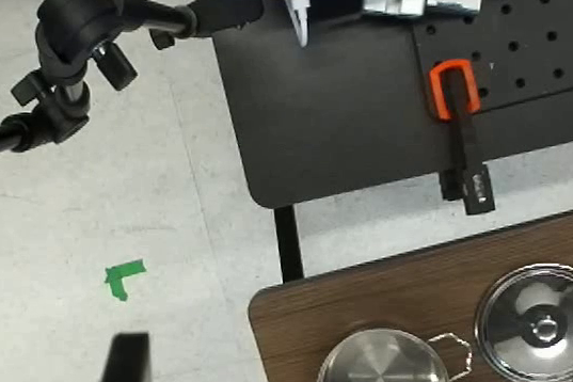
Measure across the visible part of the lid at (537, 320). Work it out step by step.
Real size ≈ 9.8 cm
Opposite edges: (503, 376), (571, 267)
Size in pixels = √((571 - 503)² + (376 - 267)²) = 128 px
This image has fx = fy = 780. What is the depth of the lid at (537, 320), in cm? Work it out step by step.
Depth = focal length × real size / size in pixels = 780 × 9.8 / 128 = 59.7 cm
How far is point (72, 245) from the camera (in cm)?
143.5
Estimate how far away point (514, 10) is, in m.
0.56
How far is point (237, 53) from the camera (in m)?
0.60
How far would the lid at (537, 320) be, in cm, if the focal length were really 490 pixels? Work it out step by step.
Depth = focal length × real size / size in pixels = 490 × 9.8 / 128 = 37.5 cm
